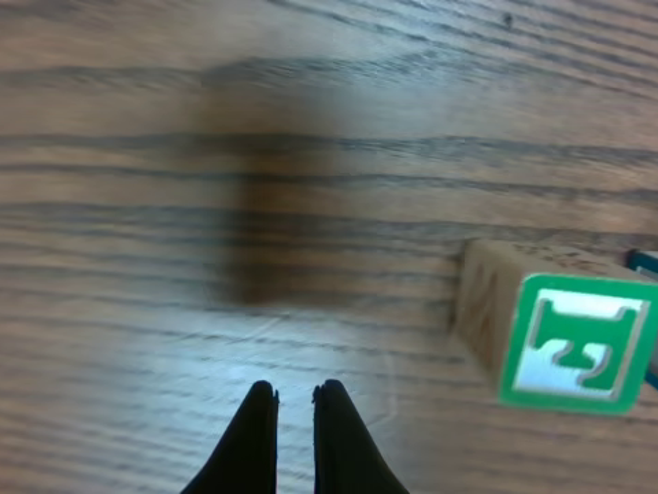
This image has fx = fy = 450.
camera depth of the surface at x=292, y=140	11.0 centimetres
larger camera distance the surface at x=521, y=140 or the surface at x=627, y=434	the surface at x=627, y=434
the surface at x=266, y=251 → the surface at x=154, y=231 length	3.0 centimetres
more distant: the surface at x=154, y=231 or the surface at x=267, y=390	the surface at x=154, y=231
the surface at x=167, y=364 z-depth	12.2 centimetres
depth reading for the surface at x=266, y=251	11.6 centimetres
